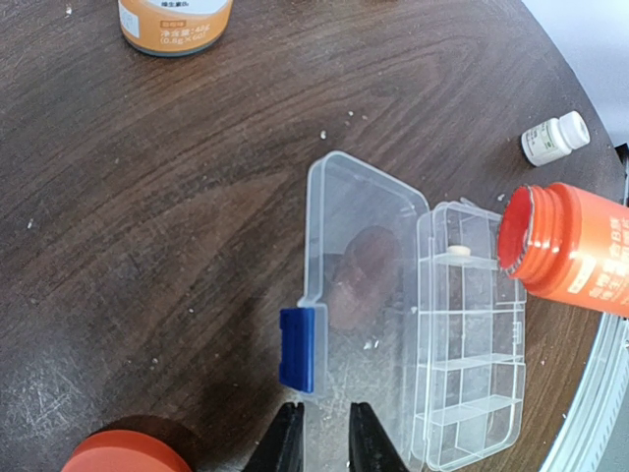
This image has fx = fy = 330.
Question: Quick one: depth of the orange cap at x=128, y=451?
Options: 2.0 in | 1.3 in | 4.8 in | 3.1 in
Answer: 3.1 in

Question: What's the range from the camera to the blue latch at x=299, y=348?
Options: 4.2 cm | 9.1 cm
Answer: 9.1 cm

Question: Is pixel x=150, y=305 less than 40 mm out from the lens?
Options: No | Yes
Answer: No

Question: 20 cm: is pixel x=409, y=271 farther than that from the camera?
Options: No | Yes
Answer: No

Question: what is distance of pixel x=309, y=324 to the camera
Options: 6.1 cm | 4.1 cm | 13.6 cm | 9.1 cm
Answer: 9.1 cm

